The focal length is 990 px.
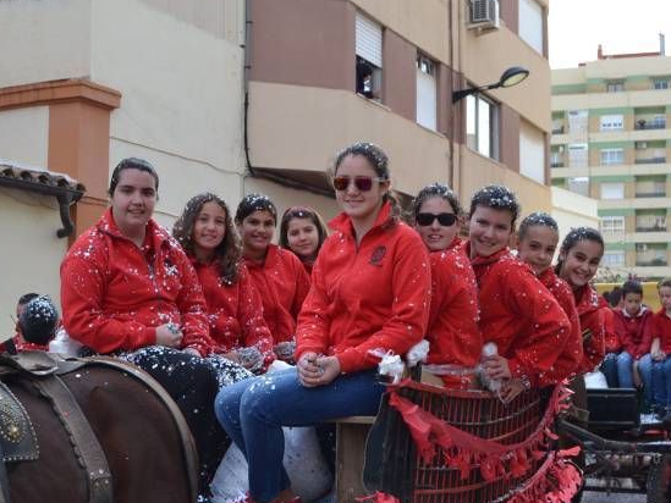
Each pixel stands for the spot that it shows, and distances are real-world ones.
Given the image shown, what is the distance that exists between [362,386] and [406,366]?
186mm

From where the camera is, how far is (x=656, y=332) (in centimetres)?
961

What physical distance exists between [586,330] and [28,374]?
4678 millimetres

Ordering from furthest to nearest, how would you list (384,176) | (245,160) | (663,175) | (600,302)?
(663,175) > (245,160) > (600,302) > (384,176)

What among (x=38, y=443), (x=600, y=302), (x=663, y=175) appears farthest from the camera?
(x=663, y=175)

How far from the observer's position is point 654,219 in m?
61.1

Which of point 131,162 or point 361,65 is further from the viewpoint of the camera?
point 361,65

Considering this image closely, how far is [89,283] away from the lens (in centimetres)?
411

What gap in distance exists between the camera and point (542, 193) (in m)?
22.5

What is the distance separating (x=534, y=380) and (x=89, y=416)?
2.21 metres

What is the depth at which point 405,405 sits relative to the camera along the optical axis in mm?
3560

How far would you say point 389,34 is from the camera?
16.1 metres

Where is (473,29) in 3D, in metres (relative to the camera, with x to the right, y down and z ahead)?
(2.60, -4.16, 18.76)

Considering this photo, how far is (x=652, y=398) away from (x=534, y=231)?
4094 millimetres

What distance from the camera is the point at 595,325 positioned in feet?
23.1

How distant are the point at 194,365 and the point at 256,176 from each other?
32.7 feet

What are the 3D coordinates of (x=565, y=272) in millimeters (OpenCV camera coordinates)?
(1627, 151, 6996)

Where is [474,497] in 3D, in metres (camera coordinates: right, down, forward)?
(0.59, 1.05, 4.17)

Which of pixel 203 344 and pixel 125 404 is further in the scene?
pixel 203 344

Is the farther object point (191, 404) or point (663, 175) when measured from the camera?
point (663, 175)

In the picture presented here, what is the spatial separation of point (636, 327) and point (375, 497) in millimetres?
7007

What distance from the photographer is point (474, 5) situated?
18589 millimetres

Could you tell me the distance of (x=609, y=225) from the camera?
201 ft
